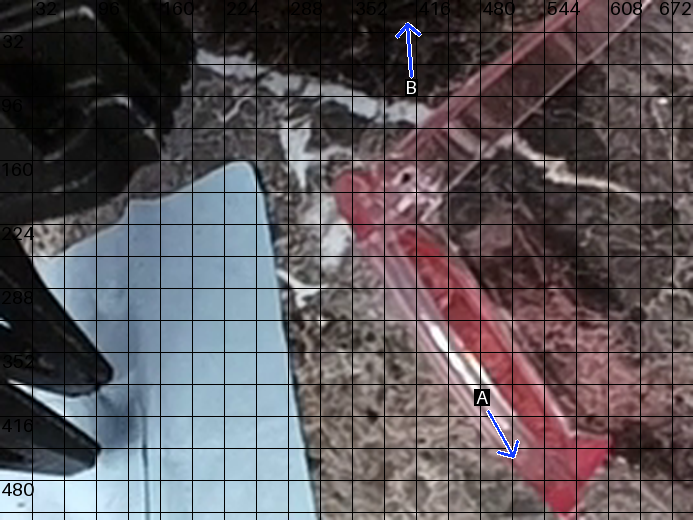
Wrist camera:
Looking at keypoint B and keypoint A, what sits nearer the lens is keypoint A.
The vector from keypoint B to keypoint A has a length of 12.2 centimetres.
